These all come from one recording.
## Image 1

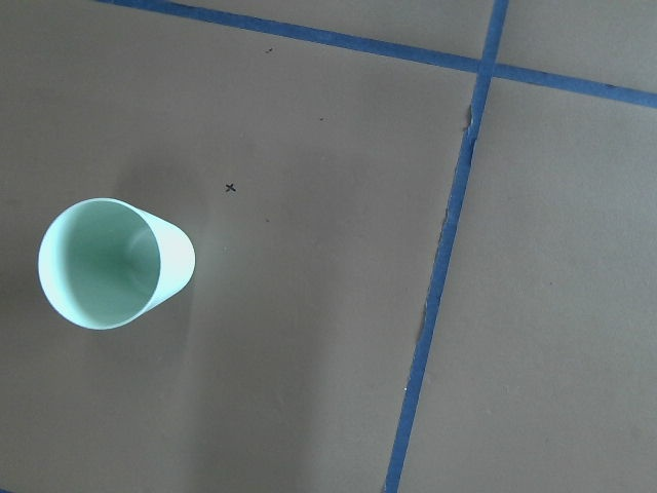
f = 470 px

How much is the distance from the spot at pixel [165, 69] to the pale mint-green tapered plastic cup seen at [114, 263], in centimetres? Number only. 15.1
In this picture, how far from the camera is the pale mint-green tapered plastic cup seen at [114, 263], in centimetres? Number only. 34.9
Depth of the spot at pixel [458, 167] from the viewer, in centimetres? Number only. 34.5
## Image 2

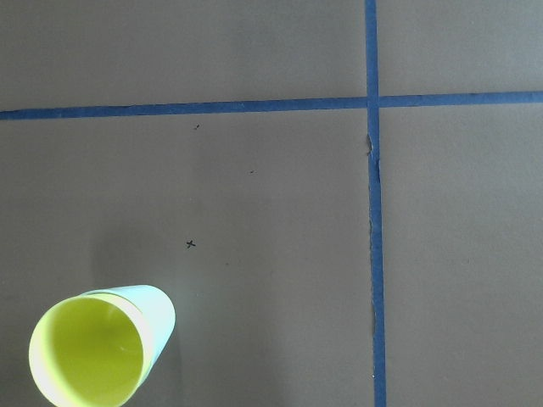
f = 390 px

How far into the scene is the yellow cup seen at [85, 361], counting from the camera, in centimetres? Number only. 29.6
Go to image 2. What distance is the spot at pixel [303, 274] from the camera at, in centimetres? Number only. 34.7
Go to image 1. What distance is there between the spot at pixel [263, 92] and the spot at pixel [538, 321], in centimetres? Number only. 26.2
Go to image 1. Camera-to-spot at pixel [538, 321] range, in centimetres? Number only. 34.1
